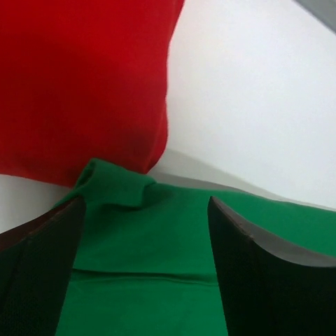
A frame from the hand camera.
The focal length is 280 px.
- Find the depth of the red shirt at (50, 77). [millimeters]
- That's 128 millimeters.
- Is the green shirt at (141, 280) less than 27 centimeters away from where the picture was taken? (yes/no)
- yes
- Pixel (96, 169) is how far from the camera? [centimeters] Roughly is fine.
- 15 centimeters or so.
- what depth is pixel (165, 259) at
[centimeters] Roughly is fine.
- That's 21 centimeters.
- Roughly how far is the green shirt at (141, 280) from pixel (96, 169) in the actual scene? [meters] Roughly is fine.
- Just about 0.11 meters.
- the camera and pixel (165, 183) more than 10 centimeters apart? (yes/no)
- yes
